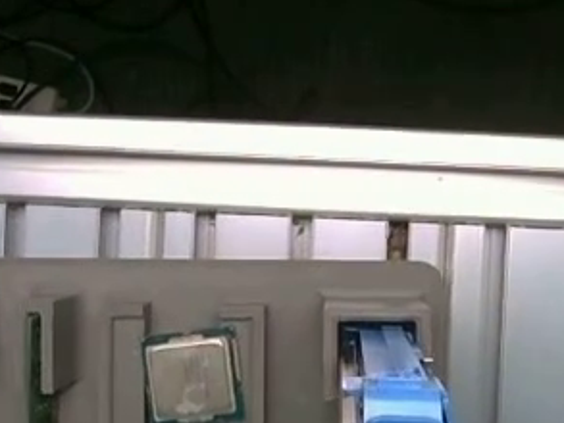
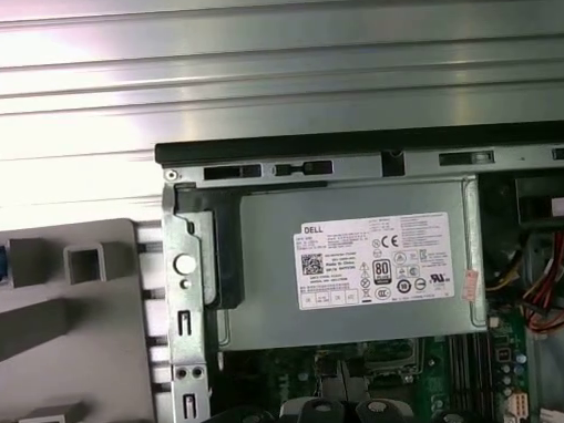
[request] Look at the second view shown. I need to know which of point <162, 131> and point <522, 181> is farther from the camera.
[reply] It would be point <162, 131>.
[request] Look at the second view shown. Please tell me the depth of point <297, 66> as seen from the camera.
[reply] Roughly 0.378m.
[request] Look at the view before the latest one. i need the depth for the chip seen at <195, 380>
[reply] 0.296m, roughly.
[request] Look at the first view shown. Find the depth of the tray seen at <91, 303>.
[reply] 0.310m, roughly.
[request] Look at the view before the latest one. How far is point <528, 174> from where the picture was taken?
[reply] Roughly 0.307m.
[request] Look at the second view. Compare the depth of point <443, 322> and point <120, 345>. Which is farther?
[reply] I think point <120, 345>.
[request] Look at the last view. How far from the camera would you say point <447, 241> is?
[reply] Somewhere near 0.212m.
